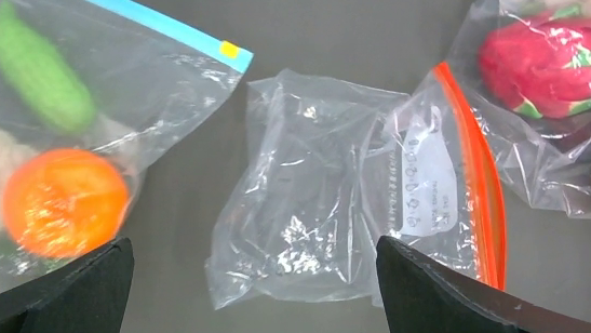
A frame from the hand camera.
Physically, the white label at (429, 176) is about 0.114 m in length.
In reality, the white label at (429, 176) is 0.056 m wide.
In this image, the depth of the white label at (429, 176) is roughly 0.423 m.
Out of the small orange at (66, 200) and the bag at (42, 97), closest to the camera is the small orange.
